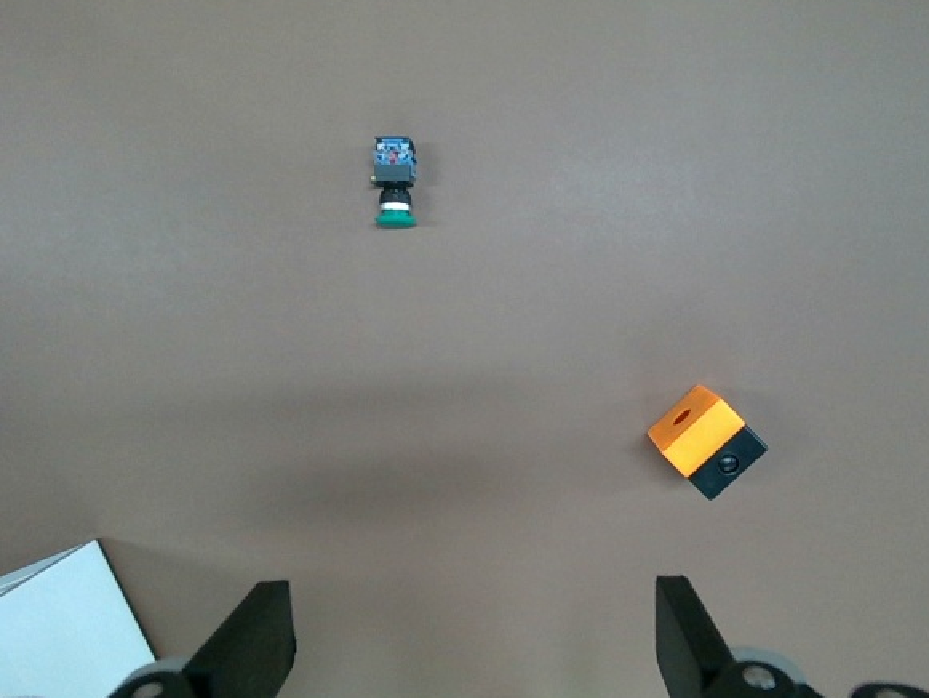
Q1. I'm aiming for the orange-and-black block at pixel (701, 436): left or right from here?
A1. Right, no doubt.

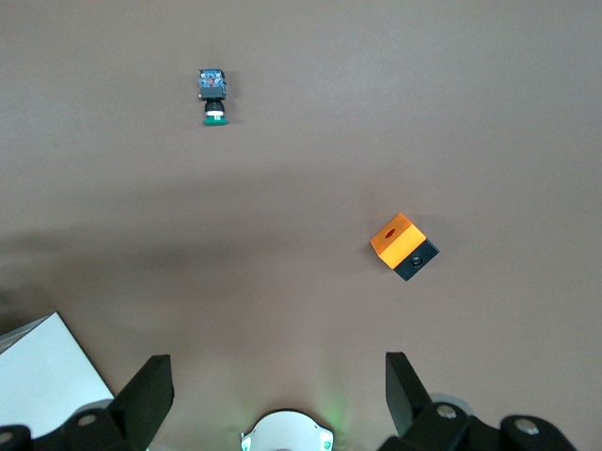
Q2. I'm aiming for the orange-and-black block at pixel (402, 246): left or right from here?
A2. Right, no doubt.

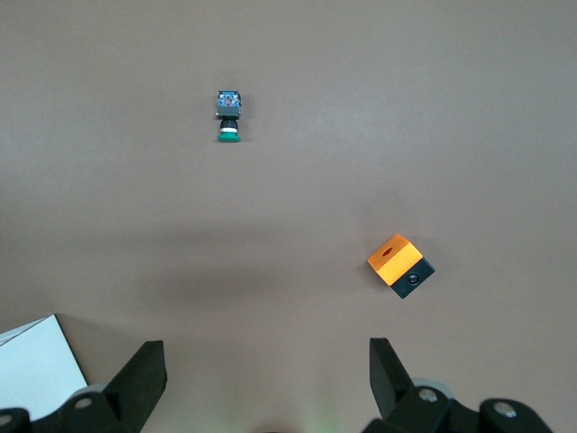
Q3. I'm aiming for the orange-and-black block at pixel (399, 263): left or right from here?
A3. Right, no doubt.

